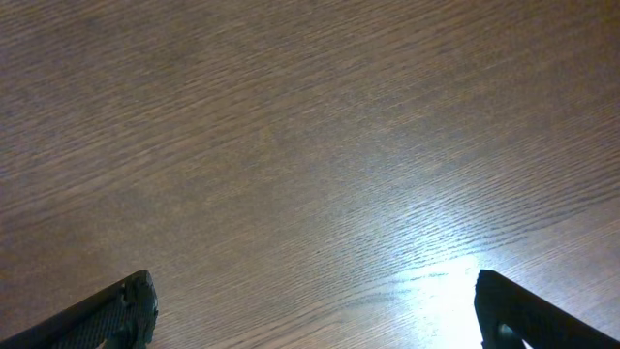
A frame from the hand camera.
depth at the spot at pixel (449, 109)	0.23 metres
Euclidean distance the spot at pixel (132, 151) to the spot at pixel (449, 109)	0.23 metres
the spot at pixel (132, 151) depth value	0.21 metres
